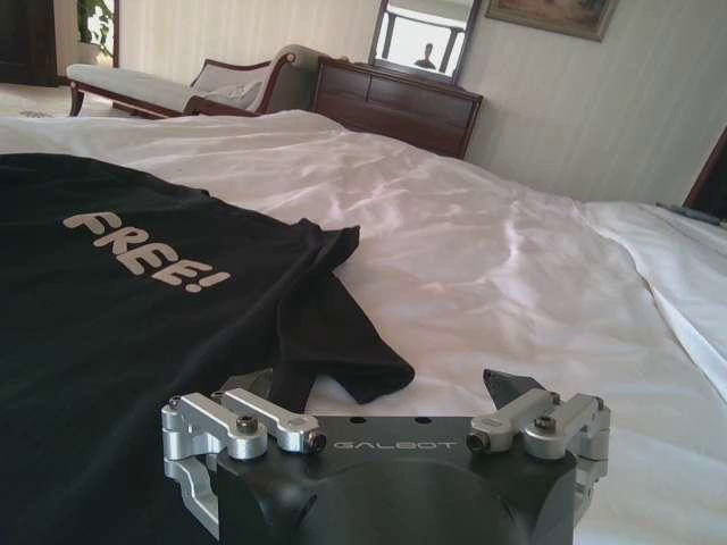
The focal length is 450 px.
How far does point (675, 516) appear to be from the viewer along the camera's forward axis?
290mm

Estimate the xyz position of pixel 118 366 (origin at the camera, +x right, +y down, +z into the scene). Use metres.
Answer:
(-0.161, 0.061, 0.297)

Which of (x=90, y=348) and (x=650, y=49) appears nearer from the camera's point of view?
(x=90, y=348)

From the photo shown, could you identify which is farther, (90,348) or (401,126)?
(401,126)

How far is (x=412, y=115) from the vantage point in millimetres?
2976

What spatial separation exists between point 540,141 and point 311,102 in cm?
168.6

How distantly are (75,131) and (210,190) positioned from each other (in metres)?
0.26

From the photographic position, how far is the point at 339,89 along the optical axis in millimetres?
3052

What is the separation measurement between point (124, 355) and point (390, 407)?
0.643 feet

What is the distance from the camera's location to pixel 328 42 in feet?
11.21

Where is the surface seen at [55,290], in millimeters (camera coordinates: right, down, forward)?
(-241, 11, 350)

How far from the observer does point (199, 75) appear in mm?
3707

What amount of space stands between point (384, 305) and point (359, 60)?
132.86 inches

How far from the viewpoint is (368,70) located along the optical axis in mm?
2958

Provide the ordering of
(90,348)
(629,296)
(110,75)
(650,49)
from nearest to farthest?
(90,348), (629,296), (650,49), (110,75)

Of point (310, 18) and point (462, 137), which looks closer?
point (462, 137)

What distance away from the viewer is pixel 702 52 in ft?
9.19

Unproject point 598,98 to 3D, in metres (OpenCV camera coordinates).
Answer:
(1.659, -1.232, 3.042)

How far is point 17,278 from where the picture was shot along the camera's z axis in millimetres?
350

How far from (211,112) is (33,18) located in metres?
3.56

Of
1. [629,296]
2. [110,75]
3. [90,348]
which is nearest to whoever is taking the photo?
[90,348]

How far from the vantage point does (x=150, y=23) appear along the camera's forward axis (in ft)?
12.34

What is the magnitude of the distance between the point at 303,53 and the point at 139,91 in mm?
1278
